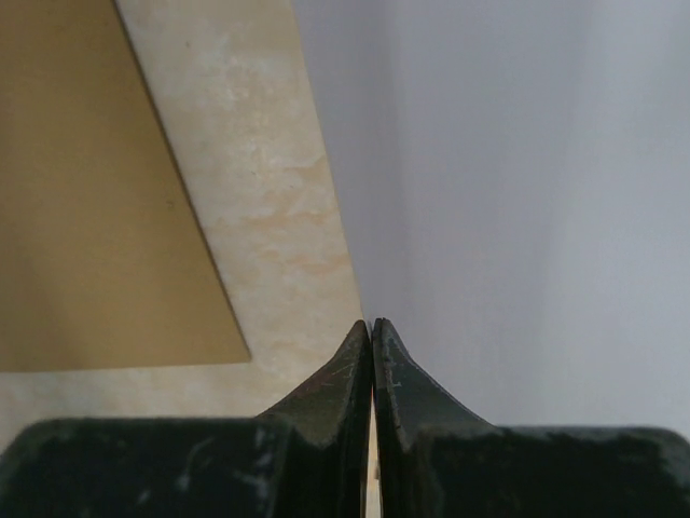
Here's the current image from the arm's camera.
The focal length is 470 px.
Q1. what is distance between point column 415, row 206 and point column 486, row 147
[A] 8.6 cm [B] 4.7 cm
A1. [B]

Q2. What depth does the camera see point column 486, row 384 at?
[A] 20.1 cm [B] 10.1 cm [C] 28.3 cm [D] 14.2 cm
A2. [C]

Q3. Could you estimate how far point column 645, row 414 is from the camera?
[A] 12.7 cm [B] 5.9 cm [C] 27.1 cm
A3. [C]

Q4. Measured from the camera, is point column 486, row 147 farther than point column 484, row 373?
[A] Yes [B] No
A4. [B]

